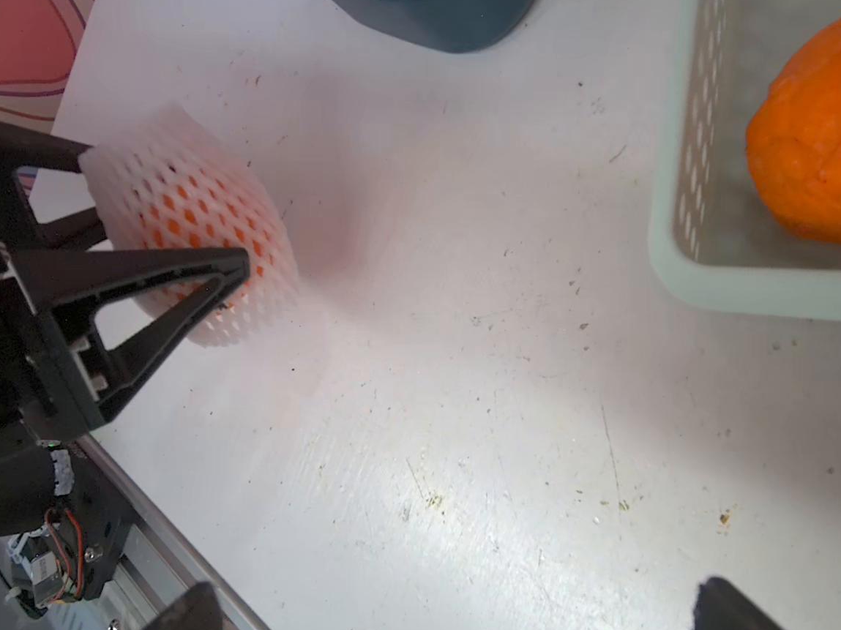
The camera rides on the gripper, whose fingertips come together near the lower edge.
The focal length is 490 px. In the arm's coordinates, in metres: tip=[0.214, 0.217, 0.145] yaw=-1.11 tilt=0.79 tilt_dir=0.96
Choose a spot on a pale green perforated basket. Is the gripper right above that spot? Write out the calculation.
Pale green perforated basket: pixel (696, 117)
Spot straight below the gripper: (602, 516)
Error right in the picture ≈ 0.050 m
Error up in the picture ≈ 0.124 m
Picture right, in the arm's axes = (cos(yaw), sin(yaw)) = (cos(-1.11), sin(-1.11)) = (0.445, -0.896)
Picture up, in the arm's axes = (-sin(yaw), cos(yaw)) = (0.896, 0.445)
Move = error right * picture right + error up * picture up = 0.050 * (0.445, -0.896) + 0.124 * (0.896, 0.445) = (0.133, 0.010) m
Target = tip + move = (0.214, 0.217) + (0.133, 0.010) = (0.347, 0.227) m
Length of the move = sqrt(0.133^2 + 0.010^2) = 0.133 m
Lined up (within 0.02 m)? 0.133 >= 0.02, so no
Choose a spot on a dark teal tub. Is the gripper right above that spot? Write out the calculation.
Dark teal tub: pixel (452, 11)
Spot straight below the gripper: (602, 516)
Error right in the picture ≈ -0.050 m
Error up in the picture ≈ 0.219 m
Picture right, in the arm's axes = (cos(yaw), sin(yaw)) = (cos(-1.11), sin(-1.11)) = (0.445, -0.896)
Picture up, in the arm's axes = (-sin(yaw), cos(yaw)) = (0.896, 0.445)
Move = error right * picture right + error up * picture up = -0.050 * (0.445, -0.896) + 0.219 * (0.896, 0.445) = (0.174, 0.142) m
Target = tip + move = (0.214, 0.217) + (0.174, 0.142) = (0.388, 0.359) m
Length of the move = sqrt(0.174^2 + 0.142^2) = 0.225 m
Lined up (within 0.02 m)? 0.225 >= 0.02, so no
